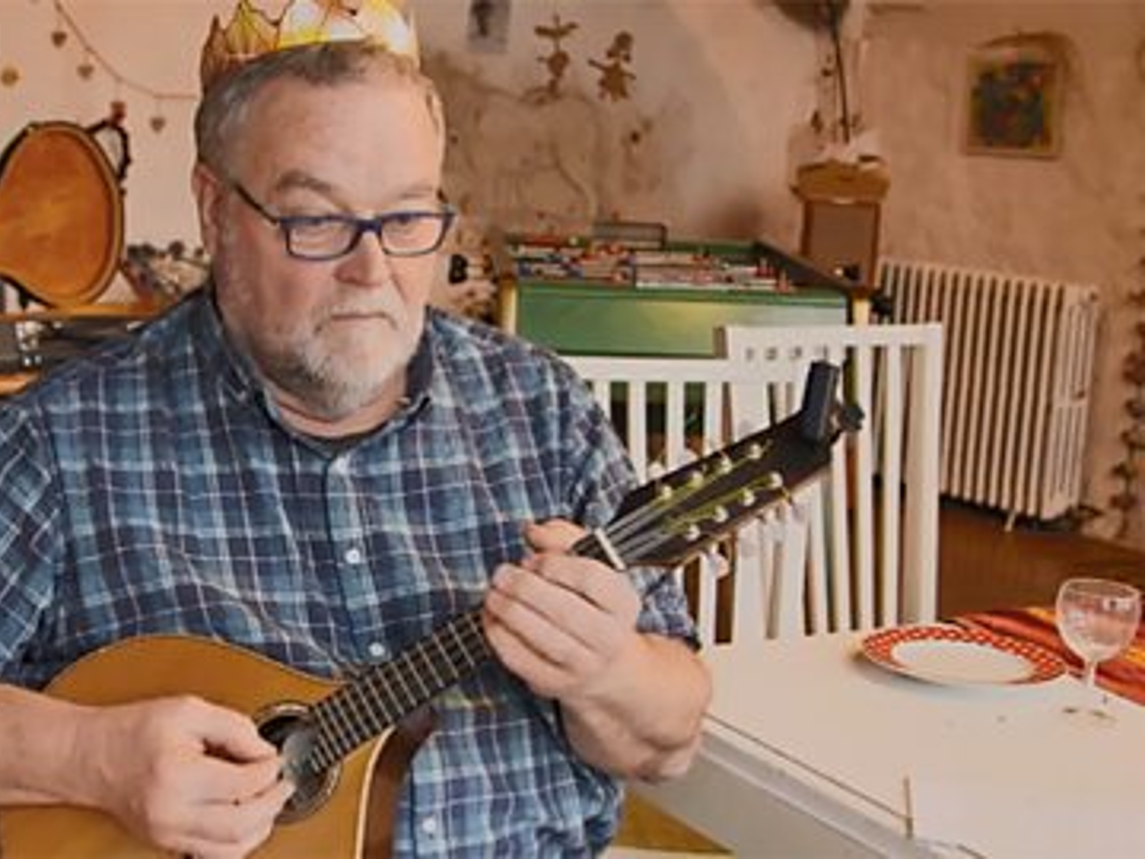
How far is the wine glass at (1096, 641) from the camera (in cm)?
168.2
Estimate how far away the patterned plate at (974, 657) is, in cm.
175.6
